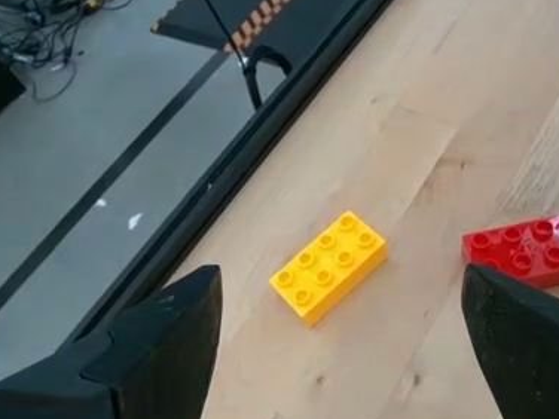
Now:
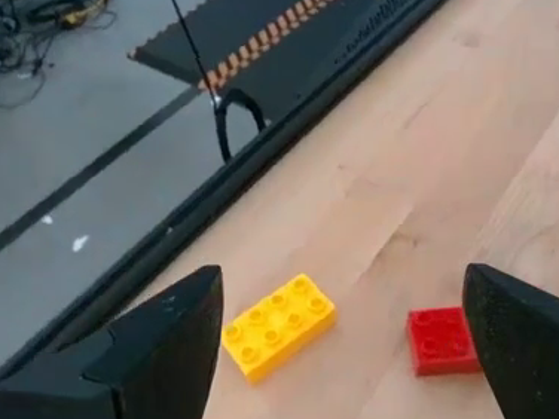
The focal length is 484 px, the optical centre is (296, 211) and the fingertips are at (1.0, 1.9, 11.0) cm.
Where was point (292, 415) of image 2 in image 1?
[352, 353]
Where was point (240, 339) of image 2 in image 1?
[292, 283]
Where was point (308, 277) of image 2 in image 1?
[354, 213]
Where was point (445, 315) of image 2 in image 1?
[503, 234]
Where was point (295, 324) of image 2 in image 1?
[346, 262]
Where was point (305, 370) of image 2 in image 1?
[361, 307]
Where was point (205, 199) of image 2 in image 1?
[240, 151]
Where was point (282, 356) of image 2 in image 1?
[336, 295]
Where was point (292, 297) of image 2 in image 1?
[340, 236]
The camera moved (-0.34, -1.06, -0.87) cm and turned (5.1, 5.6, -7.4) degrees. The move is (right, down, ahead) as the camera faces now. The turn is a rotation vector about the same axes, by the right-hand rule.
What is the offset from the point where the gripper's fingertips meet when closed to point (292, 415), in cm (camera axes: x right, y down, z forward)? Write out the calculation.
Same point in image 1: (352, 353)
Lens distortion: small, but there's too little parallax to triangulate reliably
Depth ≈ 26.3 cm
Right of the camera = (x - centre x) * depth / focal length = (292 - 296) * 26.3 / 484 = -0.2 cm
Down from the camera = (y - centre y) * depth / focal length = (415 - 211) * 26.3 / 484 = 11.1 cm
From the fingertips = (right, down, depth) - fingertips = (-0.2, 11.1, 26.3) - (1.0, 1.9, 11.0) = (-1.2, 9.2, 15.3) cm
Between the fingers? no
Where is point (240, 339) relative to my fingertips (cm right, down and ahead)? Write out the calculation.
Same point in image 1: (292, 283)
Lens distortion: small
With the camera's turn undone = (292, 283) rotated by (-5.1, -5.6, 7.4) degrees = (232, 324)
Shift in y = 324 - 339 = -15 px
Pixels from centre = 324 - 211 = 113 px
Depth = (focal length * move down - pixels from centre * move ahead) / shift = (484 * (-1.06) - 113 * (-0.87)) / (-15) = (-513.04 - (-98.31)) / (-15) = -414.73 / (-15) = 27.6 cm
Right of the camera = (x - centre x) * depth / focal length = (240 - 296) * 27.6 / 484 = -3.2 cm
Down from the camera = (y - centre y) * depth / focal length = (339 - 211) * 27.6 / 484 = 7.3 cm
From the fingertips = (right, down, depth) - fingertips = (-3.2, 7.3, 27.6) - (1.0, 1.9, 11.0) = (-4.2, 5.4, 16.6) cm
Between the fingers? no
